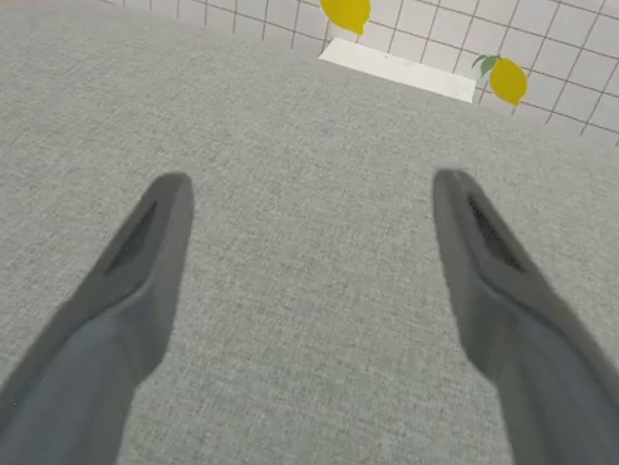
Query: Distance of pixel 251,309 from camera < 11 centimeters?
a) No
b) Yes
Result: a
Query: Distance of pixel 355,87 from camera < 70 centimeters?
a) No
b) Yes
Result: b
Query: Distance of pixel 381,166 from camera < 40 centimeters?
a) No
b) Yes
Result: b
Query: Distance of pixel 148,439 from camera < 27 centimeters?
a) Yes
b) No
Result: a
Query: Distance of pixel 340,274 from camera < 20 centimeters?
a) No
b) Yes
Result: a
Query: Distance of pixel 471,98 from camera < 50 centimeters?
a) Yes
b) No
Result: b
